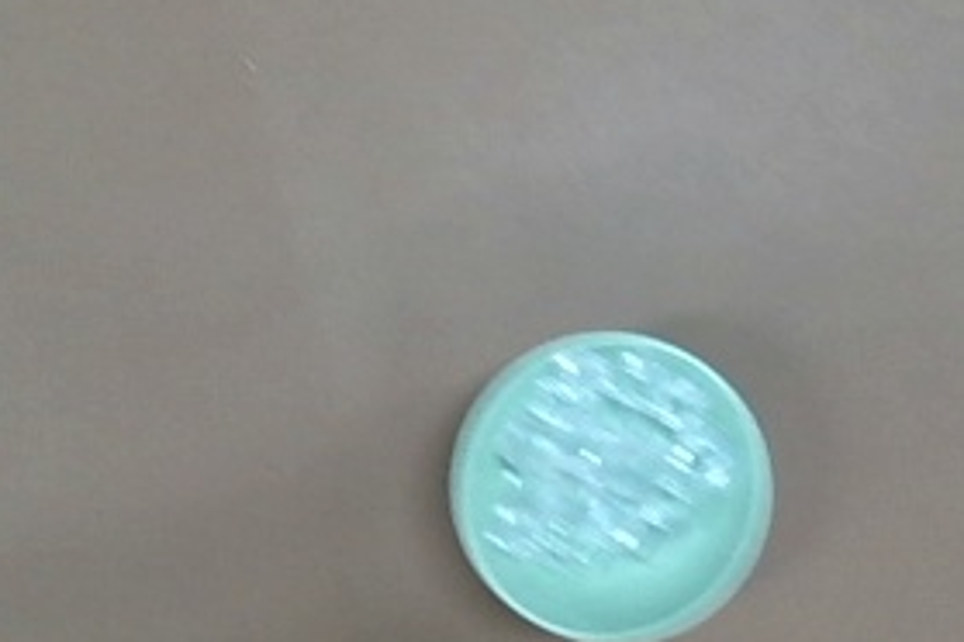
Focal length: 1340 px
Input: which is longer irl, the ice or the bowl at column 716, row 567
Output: bowl
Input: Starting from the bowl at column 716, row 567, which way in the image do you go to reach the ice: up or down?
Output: up
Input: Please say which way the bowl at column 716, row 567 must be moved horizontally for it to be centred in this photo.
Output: left
